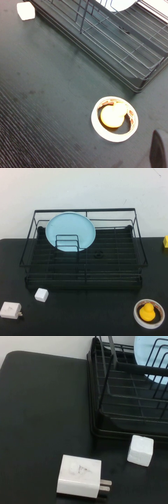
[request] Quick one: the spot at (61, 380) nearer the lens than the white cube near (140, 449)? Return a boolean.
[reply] False
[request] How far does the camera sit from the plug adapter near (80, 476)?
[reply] Maybe 37.2 cm.
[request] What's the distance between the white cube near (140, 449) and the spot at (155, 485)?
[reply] approx 6.2 cm
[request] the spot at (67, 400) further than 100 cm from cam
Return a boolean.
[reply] False
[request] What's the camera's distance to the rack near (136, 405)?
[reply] About 53.6 cm.
